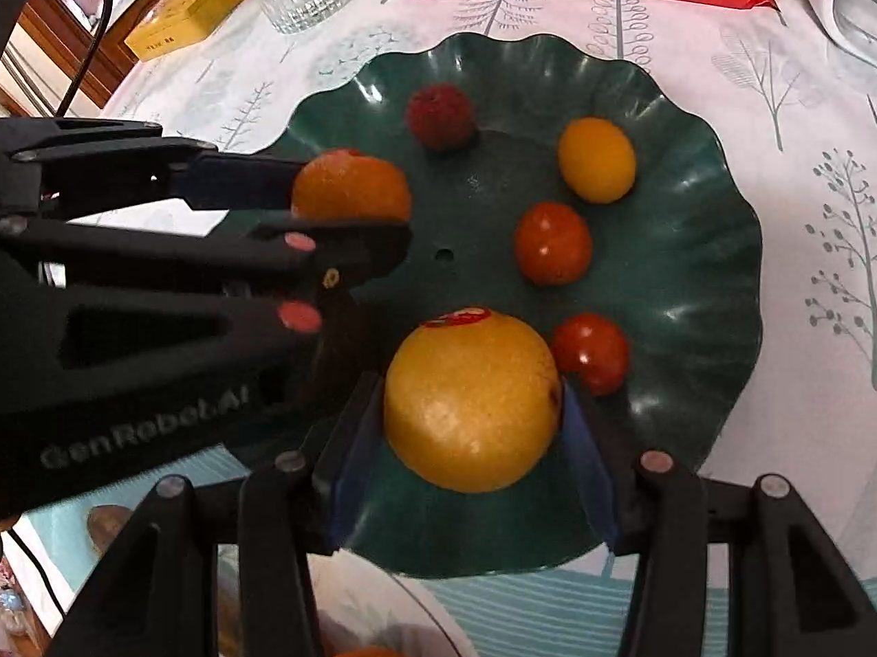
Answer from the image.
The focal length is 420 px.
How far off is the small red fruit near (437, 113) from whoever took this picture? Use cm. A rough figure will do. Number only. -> 18
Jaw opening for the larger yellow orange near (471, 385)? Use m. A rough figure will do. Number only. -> 0.05
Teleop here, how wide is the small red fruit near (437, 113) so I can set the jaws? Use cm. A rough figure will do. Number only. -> 3
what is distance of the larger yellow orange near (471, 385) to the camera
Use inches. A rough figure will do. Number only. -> 4
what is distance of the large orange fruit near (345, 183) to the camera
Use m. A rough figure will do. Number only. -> 0.12
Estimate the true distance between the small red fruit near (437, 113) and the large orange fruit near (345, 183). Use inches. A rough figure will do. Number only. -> 3
